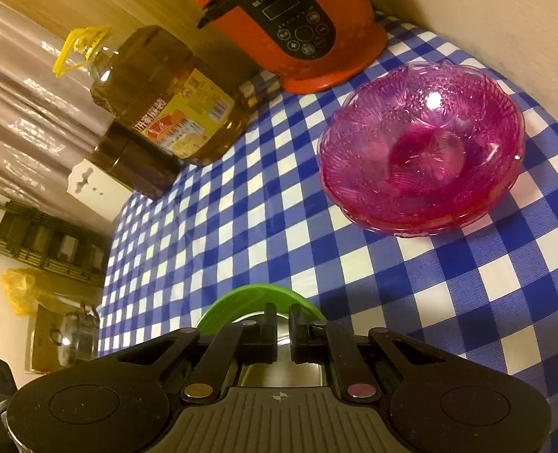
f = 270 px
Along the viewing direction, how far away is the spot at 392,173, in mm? 237
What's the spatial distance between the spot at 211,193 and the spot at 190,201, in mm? 59
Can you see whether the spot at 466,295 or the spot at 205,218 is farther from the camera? spot at 205,218
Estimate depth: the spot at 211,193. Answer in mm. 447
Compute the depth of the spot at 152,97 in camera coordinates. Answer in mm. 361
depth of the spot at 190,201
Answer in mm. 482
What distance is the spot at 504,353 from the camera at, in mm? 126
